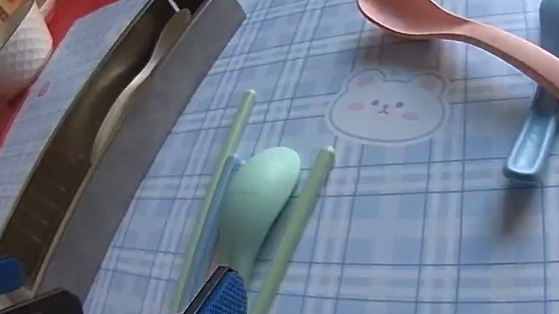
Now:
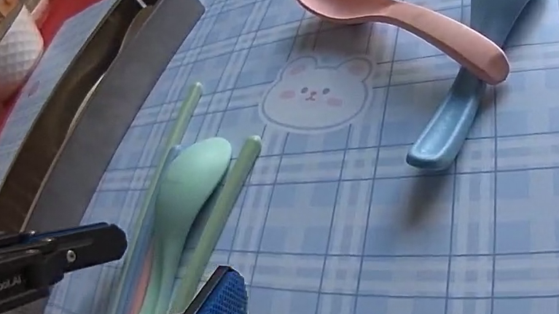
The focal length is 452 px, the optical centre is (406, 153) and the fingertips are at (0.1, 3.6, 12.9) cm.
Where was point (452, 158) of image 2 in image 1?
[541, 172]
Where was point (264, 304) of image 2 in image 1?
out of view
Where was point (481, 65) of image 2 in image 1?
out of view
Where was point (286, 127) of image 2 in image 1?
[359, 139]
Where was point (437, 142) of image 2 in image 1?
[529, 157]
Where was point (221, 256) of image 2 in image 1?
[300, 268]
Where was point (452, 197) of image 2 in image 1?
[541, 209]
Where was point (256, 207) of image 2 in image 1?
[336, 219]
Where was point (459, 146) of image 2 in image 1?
[546, 161]
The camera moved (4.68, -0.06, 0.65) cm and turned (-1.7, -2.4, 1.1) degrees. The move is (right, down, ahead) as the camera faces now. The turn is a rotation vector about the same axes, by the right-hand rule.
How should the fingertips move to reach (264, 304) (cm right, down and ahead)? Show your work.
Match in image 1: out of view, so can't triangulate
Depth ≈ 17.4 cm
Right of the camera ≈ -5.9 cm
Down from the camera ≈ 6.3 cm
From the fingertips = (right, down, depth) − fingertips = (-5.9, 6.3, 17.4) − (0.1, 3.6, 12.9) = (-6.0, 2.7, 4.5) cm
Is that point where the fingertips would close? no
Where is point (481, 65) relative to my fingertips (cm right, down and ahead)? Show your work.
Match in image 1: out of view, so can't triangulate
Depth ≈ 18.6 cm
Right of the camera = (x − centre x) × depth / focal length = (481 − 406) × 18.6 / 452 = 3.1 cm
Down from the camera = (y − centre y) × depth / focal length = (65 − 153) × 18.6 / 452 = -3.6 cm
From the fingertips = (right, down, depth) − fingertips = (3.1, -3.6, 18.6) − (0.1, 3.6, 12.9) = (3.0, -7.2, 5.7) cm
Is that point where the fingertips would close? no
